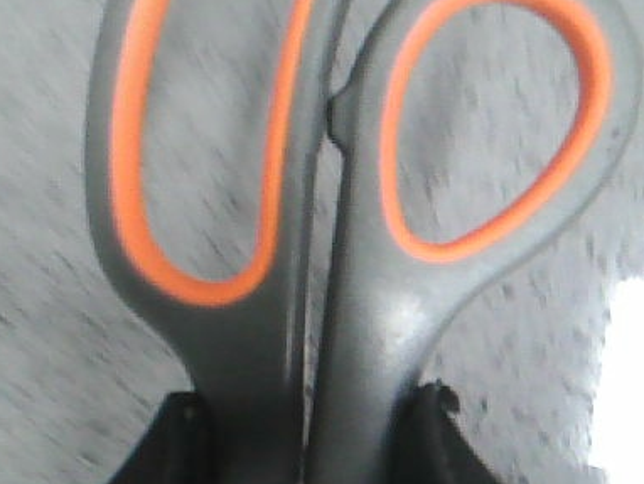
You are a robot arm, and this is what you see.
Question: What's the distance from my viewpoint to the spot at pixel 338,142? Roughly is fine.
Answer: It's about 4 in away.

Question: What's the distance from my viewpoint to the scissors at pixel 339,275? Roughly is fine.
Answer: It's about 4 in away.

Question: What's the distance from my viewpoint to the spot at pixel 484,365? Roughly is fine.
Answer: It's about 8 in away.

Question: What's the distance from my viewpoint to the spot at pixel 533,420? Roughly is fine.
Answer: It's about 8 in away.

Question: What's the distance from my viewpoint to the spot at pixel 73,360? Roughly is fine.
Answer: It's about 8 in away.

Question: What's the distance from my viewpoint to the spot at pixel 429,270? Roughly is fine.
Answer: It's about 4 in away.

